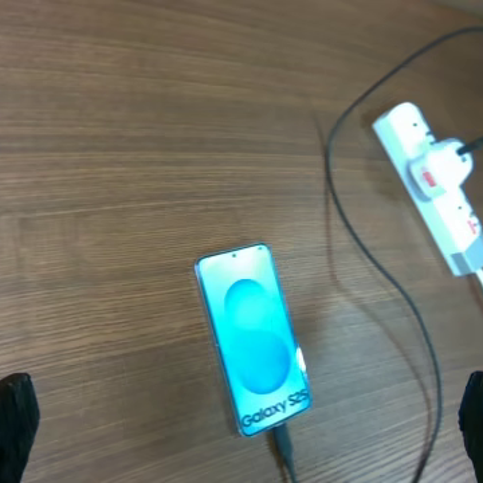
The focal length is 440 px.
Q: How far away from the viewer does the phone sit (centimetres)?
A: 35.7 centimeters
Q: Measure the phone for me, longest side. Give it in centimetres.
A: 14.6 centimeters
